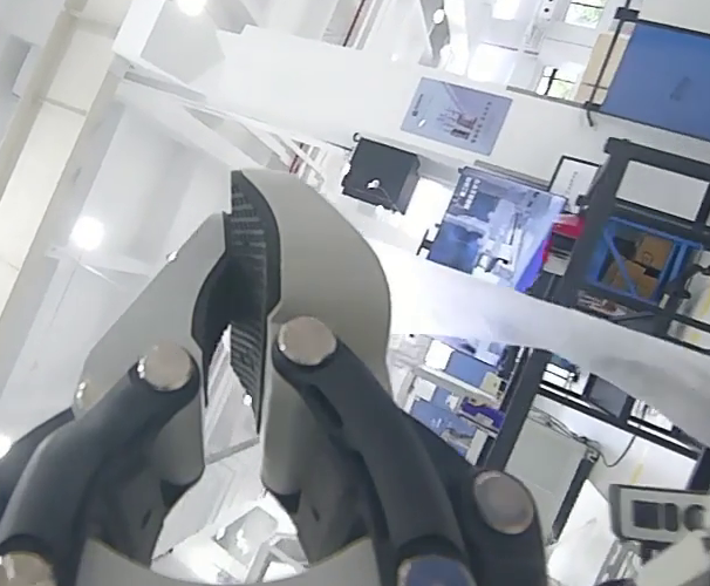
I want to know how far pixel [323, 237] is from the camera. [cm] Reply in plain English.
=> The camera is separated from pixel [323, 237] by 10.6 cm.
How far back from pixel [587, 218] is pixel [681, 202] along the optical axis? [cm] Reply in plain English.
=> Measured from the camera, pixel [681, 202] sits behind pixel [587, 218] by 306.7 cm.
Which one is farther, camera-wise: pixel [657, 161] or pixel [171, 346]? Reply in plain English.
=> Between pixel [657, 161] and pixel [171, 346], the greater distance from the camera belongs to pixel [657, 161].
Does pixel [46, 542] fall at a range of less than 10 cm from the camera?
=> yes
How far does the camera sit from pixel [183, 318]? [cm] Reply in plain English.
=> Along the camera's viewing axis, pixel [183, 318] is 9.5 cm out.
